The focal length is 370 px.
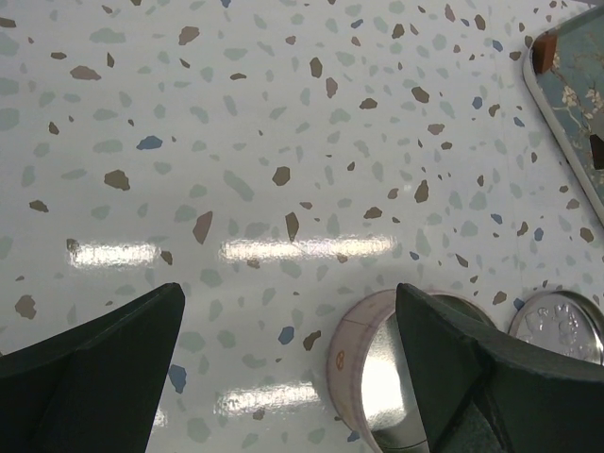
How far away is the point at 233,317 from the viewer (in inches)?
11.56

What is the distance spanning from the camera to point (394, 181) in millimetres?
352

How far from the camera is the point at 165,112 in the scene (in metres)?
0.300

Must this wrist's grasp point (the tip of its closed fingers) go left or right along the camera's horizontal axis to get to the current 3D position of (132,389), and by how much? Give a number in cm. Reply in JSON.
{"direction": "left", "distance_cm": 4.2}

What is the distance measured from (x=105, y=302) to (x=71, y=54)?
0.195 meters

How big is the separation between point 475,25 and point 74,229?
44.9cm

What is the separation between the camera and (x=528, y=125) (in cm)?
41.1

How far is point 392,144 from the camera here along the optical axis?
0.357m

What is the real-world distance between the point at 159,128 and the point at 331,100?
156mm

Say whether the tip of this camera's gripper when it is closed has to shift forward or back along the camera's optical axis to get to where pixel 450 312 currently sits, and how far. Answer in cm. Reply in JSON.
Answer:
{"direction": "back", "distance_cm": 4.1}

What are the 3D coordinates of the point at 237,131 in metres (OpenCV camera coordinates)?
(-0.060, -0.084, 0.315)

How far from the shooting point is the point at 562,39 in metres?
0.438

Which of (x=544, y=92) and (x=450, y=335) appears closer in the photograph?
(x=450, y=335)

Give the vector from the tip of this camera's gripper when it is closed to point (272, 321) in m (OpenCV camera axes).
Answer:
(-0.021, 0.051, 0.153)

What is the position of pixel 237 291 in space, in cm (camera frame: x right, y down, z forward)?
(-5.7, 5.0, 29.7)

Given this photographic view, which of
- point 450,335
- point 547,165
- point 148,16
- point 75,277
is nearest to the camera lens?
point 450,335

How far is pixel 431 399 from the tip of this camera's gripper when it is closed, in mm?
66

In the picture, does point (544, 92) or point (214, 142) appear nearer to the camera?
point (214, 142)

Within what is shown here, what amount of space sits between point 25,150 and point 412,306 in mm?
294

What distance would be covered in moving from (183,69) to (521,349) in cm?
31.8

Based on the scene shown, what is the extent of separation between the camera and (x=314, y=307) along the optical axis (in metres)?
0.314

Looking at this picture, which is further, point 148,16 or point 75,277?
point 148,16

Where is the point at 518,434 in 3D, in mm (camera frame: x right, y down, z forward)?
(38, 37, 65)

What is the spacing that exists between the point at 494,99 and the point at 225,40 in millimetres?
290

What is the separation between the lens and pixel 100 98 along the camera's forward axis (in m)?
0.287

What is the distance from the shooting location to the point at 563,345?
383 millimetres

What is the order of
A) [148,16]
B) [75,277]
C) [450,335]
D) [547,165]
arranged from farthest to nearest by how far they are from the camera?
[547,165] > [148,16] > [75,277] > [450,335]
